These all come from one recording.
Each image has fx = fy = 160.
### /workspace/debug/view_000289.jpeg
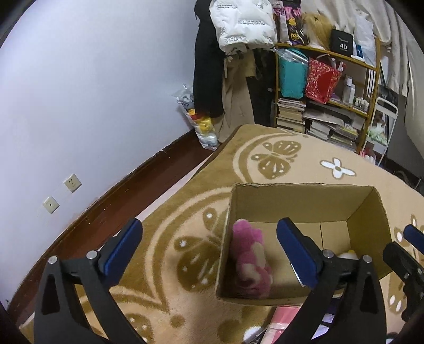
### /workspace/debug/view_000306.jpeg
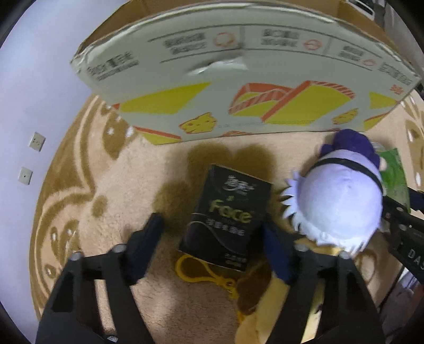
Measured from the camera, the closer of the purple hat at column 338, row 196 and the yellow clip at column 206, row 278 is the purple hat.
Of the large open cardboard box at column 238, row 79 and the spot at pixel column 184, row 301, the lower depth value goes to the large open cardboard box at column 238, row 79.
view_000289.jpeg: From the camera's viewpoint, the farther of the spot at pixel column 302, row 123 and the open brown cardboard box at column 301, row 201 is the spot at pixel column 302, row 123.
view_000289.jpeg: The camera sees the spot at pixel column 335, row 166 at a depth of 351 millimetres.
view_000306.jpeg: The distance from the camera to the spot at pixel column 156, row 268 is 110 millimetres.
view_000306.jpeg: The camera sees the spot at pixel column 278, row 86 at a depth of 75 millimetres.
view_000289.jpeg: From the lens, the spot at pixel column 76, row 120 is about 601 millimetres away.
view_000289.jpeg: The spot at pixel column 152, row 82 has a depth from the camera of 853 millimetres.
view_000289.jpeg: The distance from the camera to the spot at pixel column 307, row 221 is 251 millimetres.
